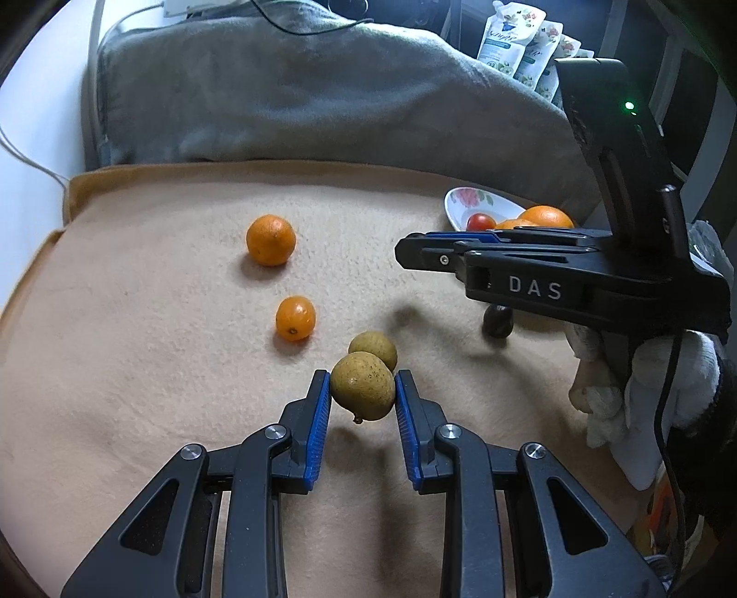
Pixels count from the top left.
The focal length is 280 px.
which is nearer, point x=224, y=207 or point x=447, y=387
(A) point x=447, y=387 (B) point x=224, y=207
A
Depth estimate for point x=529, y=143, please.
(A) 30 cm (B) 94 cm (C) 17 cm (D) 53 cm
A
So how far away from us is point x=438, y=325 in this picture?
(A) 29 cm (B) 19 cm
B
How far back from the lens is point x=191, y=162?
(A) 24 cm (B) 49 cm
A
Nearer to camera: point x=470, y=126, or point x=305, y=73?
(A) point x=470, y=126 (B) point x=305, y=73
B
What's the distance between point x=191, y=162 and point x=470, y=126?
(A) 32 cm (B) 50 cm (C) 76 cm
A
